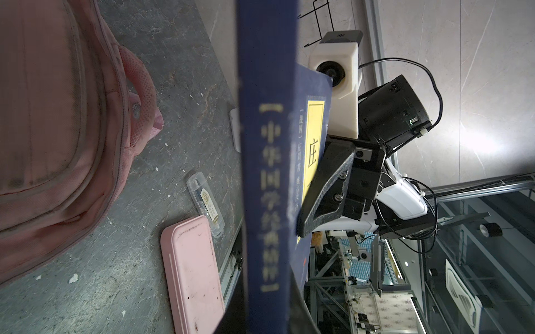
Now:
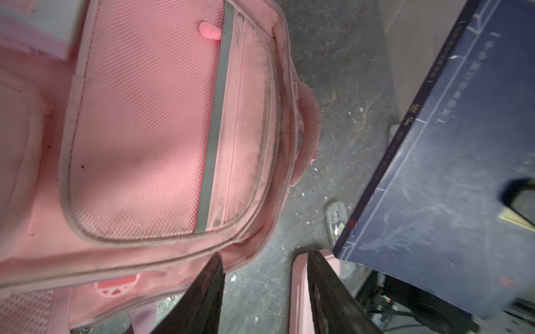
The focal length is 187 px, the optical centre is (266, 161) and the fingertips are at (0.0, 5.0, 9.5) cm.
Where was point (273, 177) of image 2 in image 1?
[106, 139]
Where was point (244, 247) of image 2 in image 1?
[79, 222]
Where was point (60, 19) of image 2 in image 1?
out of view
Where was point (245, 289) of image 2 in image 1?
[99, 286]
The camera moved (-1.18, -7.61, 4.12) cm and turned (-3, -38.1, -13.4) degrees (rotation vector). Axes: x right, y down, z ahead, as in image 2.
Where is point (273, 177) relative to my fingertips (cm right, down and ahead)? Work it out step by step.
Match in image 1: (106, 139)
Lens distortion: small
With the camera's turn undone = (106, 139) rotated by (3, 38.1, 13.4) degrees = (264, 120)
Parallax in y = 120 - 177 = -57 px
Pixels from centre = 120 - 161 = -41 px
Depth = (focal length · move down - pixels from centre · move ahead) / parallax = (187 · (-7.61) - (-41) · 4.12) / (-57) = (-1423.07 - (-168.92)) / (-57) = -1254.15 / (-57) = 22.0 cm
Right of the camera = (x - centre x) · depth / focal length = (273 - 266) · 22.0 / 187 = 0.8 cm
Down from the camera = (y - centre y) · depth / focal length = (177 - 161) · 22.0 / 187 = 1.9 cm
From the fingertips = (right, down, depth) - fingertips = (0.8, 1.9, 22.0) - (0.0, 5.0, 9.5) = (0.8, -3.1, 12.5) cm
Between the fingers? no
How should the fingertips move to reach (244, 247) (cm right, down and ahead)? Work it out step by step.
Match in image 1: (79, 222)
Lens distortion: small
With the camera's turn undone = (79, 222) rotated by (3, 38.1, 13.4) degrees = (239, 176)
Parallax in y = 176 - 247 = -71 px
Pixels from centre = 176 - 161 = 15 px
Depth = (focal length · move down - pixels from centre · move ahead) / parallax = (187 · (-7.61) - 15 · 4.12) / (-71) = (-1423.07 - 61.8) / (-71) = -1484.87 / (-71) = 20.9 cm
Right of the camera ≈ -2.5 cm
Down from the camera ≈ 9.0 cm
From the fingertips = (right, down, depth) - fingertips = (-2.5, 9.0, 20.9) - (0.0, 5.0, 9.5) = (-2.5, 4.0, 11.4) cm
Between the fingers? no
